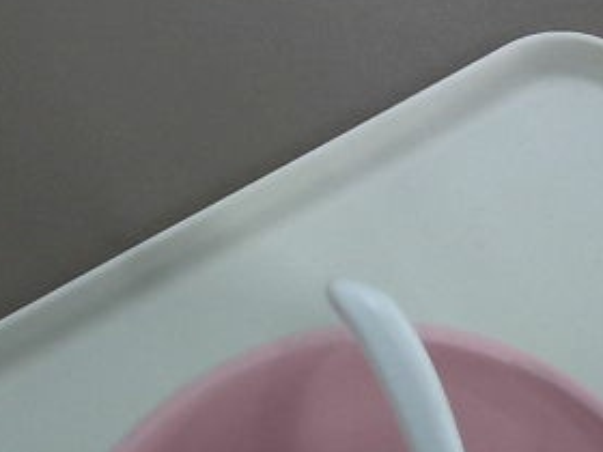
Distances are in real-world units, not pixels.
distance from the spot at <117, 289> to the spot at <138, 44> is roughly 81 mm
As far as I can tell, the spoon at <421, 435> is 174 mm from the camera.
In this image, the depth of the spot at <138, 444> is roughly 217 mm.
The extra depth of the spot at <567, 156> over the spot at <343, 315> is 116 mm.
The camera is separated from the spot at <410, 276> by 299 mm.
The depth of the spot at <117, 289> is 307 mm.
